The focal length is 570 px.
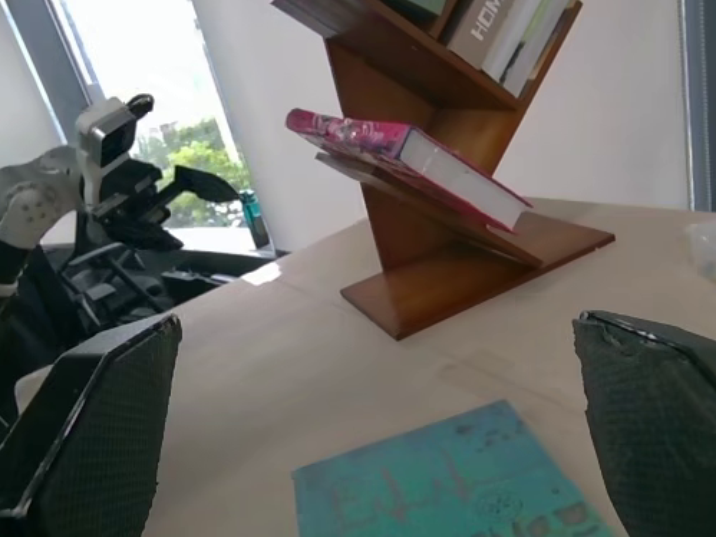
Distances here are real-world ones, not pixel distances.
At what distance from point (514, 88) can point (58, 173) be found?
1.445 feet

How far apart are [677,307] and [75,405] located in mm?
533

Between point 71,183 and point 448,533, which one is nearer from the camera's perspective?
point 448,533

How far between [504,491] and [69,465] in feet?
1.046

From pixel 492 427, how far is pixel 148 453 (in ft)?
1.112

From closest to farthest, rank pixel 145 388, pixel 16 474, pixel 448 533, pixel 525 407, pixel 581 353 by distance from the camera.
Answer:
pixel 16 474 < pixel 145 388 < pixel 581 353 < pixel 448 533 < pixel 525 407

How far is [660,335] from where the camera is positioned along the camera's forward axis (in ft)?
0.271

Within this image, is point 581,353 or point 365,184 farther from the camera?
point 365,184

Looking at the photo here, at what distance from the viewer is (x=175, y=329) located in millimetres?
100

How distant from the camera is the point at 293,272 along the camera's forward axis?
0.833 metres

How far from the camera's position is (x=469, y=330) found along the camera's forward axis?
0.550 meters

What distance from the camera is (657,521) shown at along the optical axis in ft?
0.257

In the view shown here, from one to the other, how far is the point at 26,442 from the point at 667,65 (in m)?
0.925

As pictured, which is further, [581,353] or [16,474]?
[581,353]

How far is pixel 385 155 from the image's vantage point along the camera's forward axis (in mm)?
451

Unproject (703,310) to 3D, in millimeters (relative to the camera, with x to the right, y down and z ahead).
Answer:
(289, 36, 487)

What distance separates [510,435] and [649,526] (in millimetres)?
309

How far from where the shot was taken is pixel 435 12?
49.4cm

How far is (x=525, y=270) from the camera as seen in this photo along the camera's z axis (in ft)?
2.019

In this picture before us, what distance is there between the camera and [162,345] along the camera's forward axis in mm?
93

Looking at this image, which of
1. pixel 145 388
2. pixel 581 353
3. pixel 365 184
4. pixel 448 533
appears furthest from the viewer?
pixel 365 184

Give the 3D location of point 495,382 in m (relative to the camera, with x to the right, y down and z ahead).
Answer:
(0.112, 0.094, 0.470)

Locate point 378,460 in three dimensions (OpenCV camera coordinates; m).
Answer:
(0.013, 0.131, 0.385)
